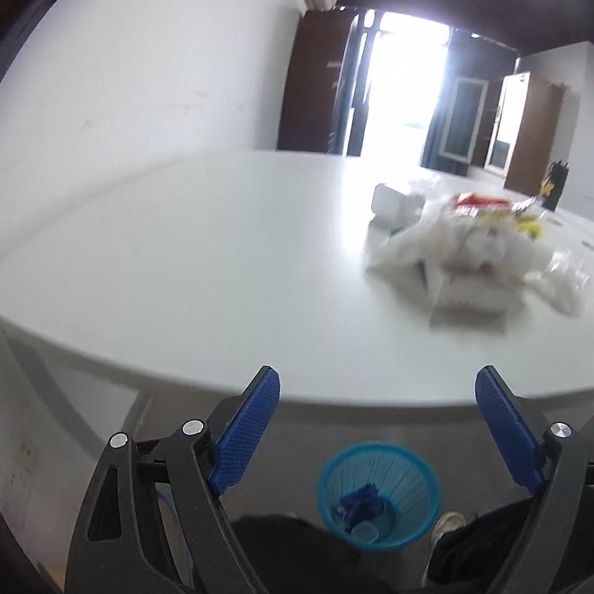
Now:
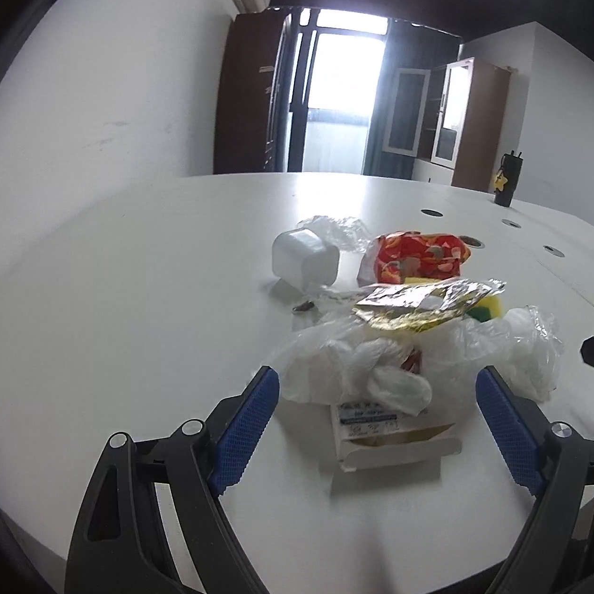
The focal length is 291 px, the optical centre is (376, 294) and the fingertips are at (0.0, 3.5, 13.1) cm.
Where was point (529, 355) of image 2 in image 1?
[562, 276]
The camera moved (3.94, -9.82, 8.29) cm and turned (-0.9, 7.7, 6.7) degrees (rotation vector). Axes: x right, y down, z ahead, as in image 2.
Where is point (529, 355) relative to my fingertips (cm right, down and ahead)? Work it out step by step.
Match in image 1: (562, 276)
Lens distortion: too large to triangulate
Depth by eye ~ 23.3 cm
Right of the camera ~ 13.8 cm
Down from the camera ~ 5.5 cm
From the fingertips = (right, down, depth) - fingertips = (13.8, 5.5, 23.3) - (0.0, 3.5, 13.1) = (13.8, 2.0, 10.2) cm
Between the fingers? no
